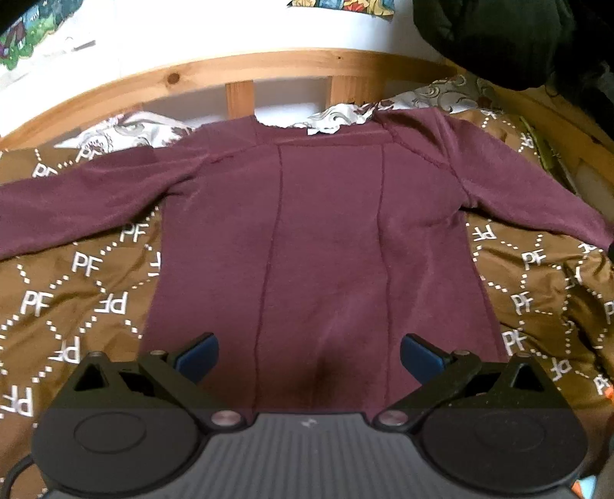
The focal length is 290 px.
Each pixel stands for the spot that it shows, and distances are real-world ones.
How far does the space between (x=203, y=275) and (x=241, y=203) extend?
0.308ft

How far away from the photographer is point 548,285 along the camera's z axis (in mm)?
259

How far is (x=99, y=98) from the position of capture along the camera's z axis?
0.302 meters

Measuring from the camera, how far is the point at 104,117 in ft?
1.074

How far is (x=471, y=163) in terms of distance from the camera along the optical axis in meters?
0.333

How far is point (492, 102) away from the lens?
0.379 meters

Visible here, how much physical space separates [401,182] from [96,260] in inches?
14.71

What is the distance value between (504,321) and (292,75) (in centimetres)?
48.3

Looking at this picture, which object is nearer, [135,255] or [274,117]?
[135,255]

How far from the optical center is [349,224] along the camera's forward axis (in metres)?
0.311

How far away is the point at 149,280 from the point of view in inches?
10.23

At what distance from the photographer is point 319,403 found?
7.80 inches

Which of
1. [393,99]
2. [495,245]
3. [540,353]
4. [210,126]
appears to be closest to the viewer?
[540,353]

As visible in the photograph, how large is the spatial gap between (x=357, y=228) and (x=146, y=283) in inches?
9.19

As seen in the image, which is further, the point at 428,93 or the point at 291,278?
the point at 428,93

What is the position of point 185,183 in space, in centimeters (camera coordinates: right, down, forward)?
(-14.7, -9.8, 30.4)

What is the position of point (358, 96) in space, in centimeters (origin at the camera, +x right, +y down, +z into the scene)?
(9.4, -33.2, 47.8)
